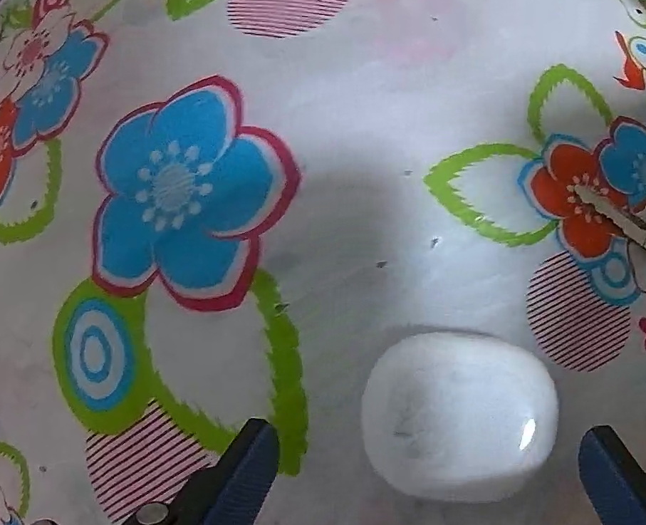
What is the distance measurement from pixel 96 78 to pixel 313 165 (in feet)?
0.43

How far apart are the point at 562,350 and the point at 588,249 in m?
0.03

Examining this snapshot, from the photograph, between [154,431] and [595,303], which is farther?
[154,431]

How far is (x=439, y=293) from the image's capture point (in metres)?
0.13

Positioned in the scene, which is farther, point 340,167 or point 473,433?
point 340,167

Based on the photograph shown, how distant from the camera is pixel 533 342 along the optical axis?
0.383ft

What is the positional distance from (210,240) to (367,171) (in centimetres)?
5.7

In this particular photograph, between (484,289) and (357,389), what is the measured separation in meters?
0.05

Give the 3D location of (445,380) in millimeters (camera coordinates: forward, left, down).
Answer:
(102, -30, 29)

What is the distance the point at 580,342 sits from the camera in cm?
11.3

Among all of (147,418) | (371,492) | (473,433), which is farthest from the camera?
(147,418)

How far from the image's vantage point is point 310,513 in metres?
0.12

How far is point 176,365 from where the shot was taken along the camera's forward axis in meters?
0.14

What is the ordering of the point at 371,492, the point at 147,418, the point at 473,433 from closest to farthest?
the point at 473,433, the point at 371,492, the point at 147,418

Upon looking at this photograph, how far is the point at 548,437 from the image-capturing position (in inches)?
3.78

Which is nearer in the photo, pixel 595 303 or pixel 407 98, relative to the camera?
pixel 595 303

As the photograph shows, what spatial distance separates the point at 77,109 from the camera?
0.18 meters

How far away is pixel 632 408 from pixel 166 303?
157 mm

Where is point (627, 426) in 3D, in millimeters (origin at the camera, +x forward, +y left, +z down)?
(104, -92, 50)

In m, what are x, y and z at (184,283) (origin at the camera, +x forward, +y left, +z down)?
(0.144, 0.048, 0.006)

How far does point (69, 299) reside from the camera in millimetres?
156

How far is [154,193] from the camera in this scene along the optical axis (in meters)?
0.15

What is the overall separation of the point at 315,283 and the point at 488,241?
54mm
